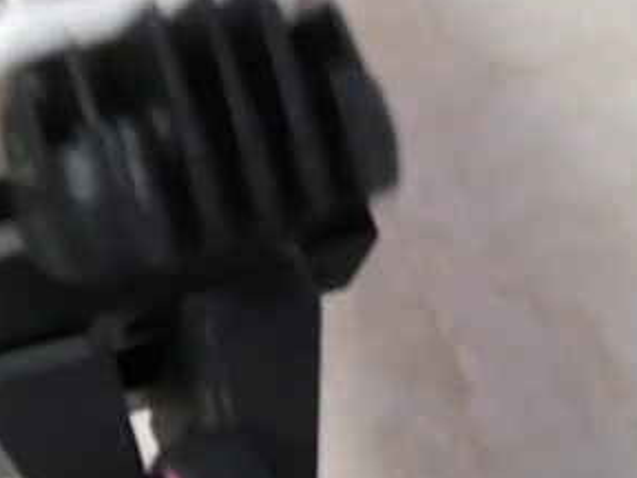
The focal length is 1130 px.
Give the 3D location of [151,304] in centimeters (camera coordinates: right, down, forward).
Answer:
(-2.5, 1.0, 17.1)

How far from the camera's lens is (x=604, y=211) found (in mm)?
435

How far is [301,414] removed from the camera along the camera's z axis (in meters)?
0.174

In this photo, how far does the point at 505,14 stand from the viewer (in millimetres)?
549

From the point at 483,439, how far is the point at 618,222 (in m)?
0.113

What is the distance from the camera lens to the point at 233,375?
170mm

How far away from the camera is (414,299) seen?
0.418 m

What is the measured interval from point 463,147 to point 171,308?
0.318 meters

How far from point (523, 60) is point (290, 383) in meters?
0.372

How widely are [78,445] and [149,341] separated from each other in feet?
0.116

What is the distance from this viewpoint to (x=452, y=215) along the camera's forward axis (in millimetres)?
448

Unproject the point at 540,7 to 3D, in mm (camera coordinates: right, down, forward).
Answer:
(110, -112, 549)

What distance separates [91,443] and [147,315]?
2.4 cm

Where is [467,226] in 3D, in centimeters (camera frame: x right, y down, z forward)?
(5.8, -0.5, 44.2)

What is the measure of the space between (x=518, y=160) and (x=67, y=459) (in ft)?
1.097

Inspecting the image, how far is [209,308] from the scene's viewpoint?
0.170 m

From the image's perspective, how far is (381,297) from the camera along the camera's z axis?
1.383 ft

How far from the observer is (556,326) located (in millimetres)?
396
